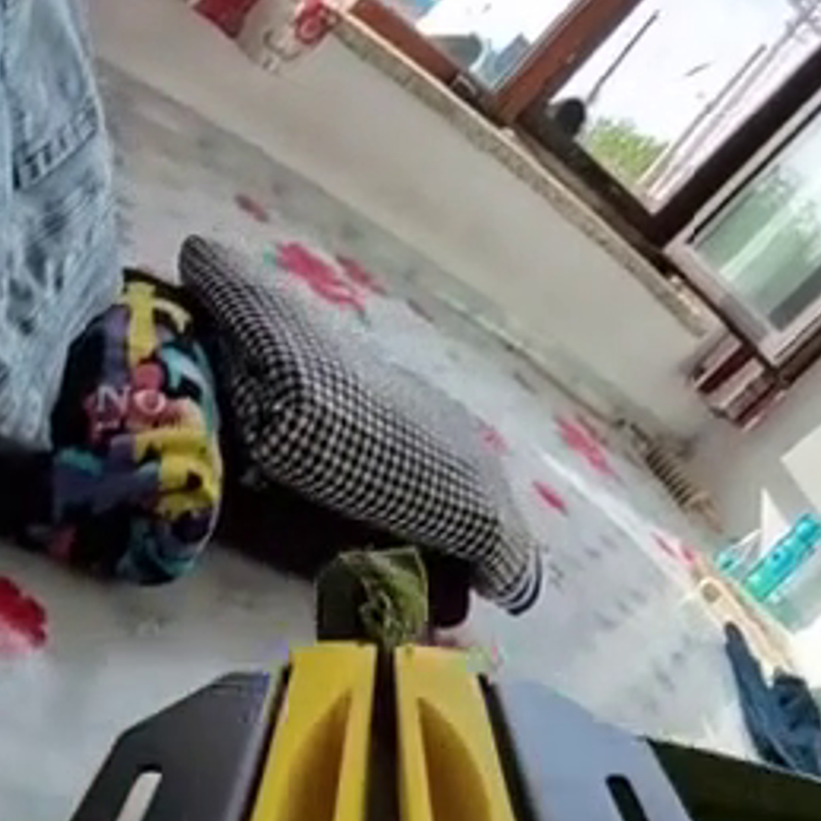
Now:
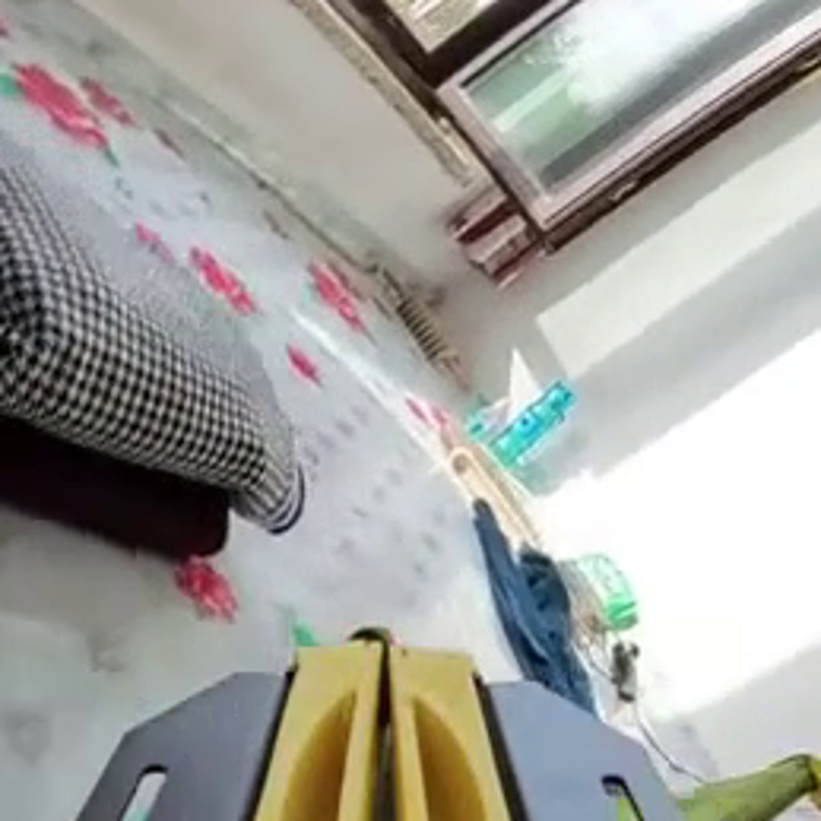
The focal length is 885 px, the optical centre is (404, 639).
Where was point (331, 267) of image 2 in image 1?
[578, 420]
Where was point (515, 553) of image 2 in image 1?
[767, 675]
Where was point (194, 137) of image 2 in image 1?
[444, 308]
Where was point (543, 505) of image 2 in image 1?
[798, 637]
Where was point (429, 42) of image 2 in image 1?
[652, 205]
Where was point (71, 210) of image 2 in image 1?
[324, 321]
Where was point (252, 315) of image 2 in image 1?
[500, 450]
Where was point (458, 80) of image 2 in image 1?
[683, 237]
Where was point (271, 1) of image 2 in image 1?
[501, 179]
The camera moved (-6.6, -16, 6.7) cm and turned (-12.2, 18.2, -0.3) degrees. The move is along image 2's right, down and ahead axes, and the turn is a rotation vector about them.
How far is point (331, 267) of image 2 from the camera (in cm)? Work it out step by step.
Match in image 1: (578, 420)
Lens distortion: too large to triangulate
Depth by eye ≈ 242.3 cm
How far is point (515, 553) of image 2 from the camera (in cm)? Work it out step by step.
Match in image 1: (767, 675)
Lens distortion: too large to triangulate
Depth by eye ≈ 209.3 cm
